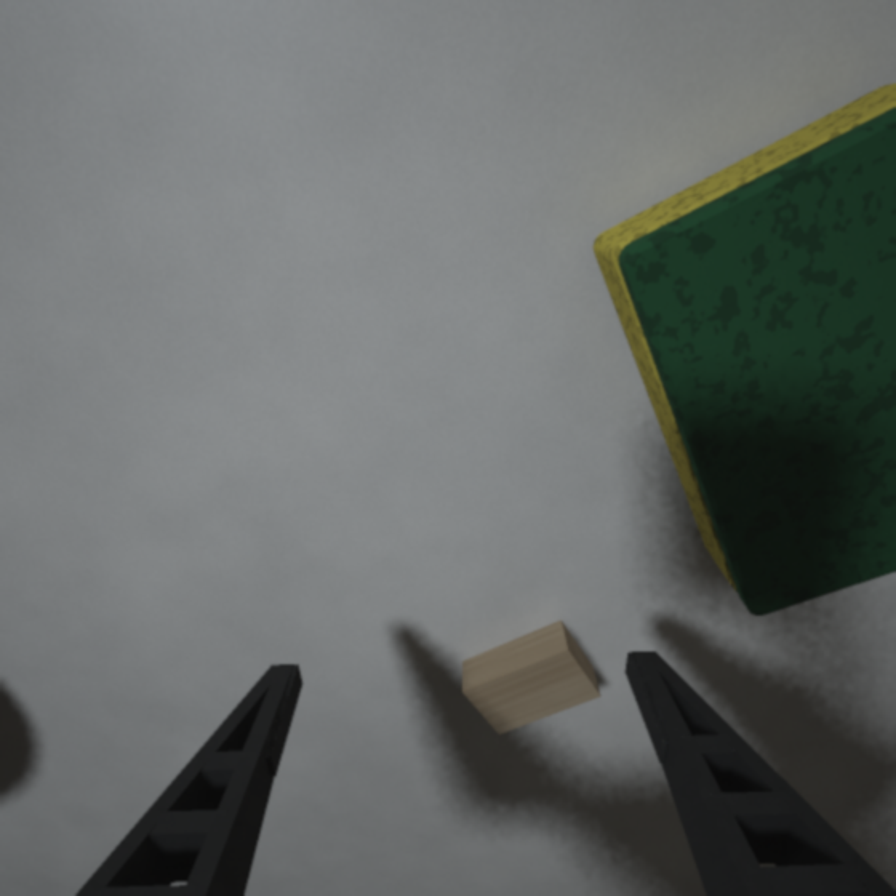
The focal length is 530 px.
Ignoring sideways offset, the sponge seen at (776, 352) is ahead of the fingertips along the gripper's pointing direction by 0.009 m.
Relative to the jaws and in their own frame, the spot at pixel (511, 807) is 0.020 m right, 0.113 m down and 0.041 m forward.
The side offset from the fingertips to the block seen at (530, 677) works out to 0.020 m right.
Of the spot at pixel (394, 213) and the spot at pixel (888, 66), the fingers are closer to the spot at pixel (394, 213).
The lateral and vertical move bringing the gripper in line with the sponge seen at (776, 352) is 0.052 m right and 0.062 m up.
